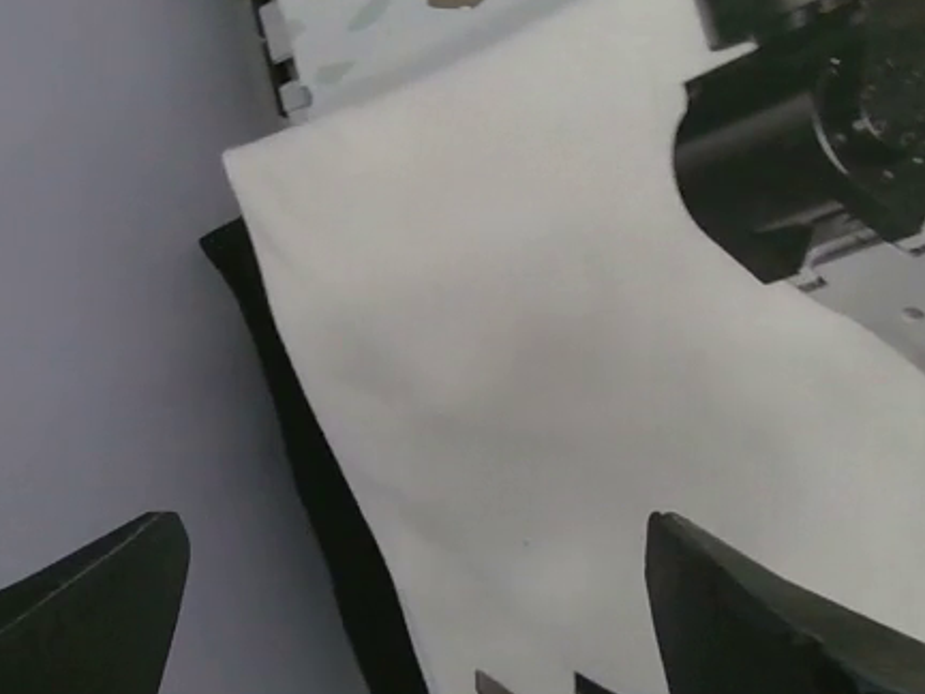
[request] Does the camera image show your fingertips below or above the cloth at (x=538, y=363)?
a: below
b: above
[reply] a
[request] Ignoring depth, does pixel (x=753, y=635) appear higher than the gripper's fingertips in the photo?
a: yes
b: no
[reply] b
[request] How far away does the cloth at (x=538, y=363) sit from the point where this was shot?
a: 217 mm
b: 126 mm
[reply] a
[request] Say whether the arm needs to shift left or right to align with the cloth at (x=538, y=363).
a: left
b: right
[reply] b
